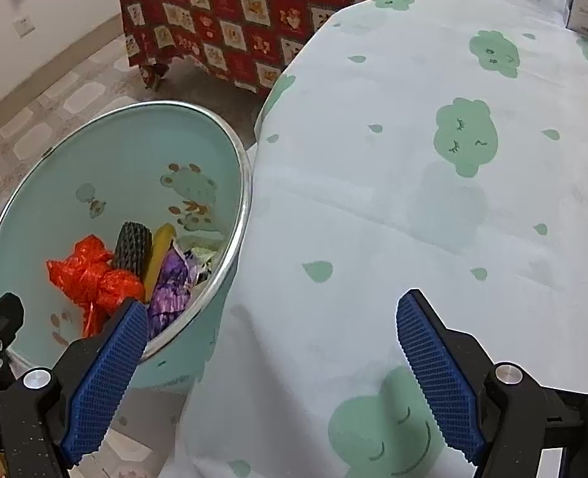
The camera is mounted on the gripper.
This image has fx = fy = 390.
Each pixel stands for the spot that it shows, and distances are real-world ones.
Pixel (x=345, y=11) is how far from pixel (x=479, y=340)?
Answer:
305 mm
Let me know the depth of pixel (x=345, y=11).
Answer:
319 mm
Taking 100 mm as the threshold, is pixel (x=302, y=133) beyond it from the camera?
Answer:
Yep
When you look at this picture and think about how far things are from the camera, which would you say is nearer, pixel (x=532, y=395) or pixel (x=75, y=64)?
Answer:
Pixel (x=532, y=395)
Does the camera see pixel (x=479, y=340) at a greater distance than pixel (x=153, y=270)?
Answer:
Nope
Could you estimate how far pixel (x=514, y=103) is from the camera?
Answer:
235 mm
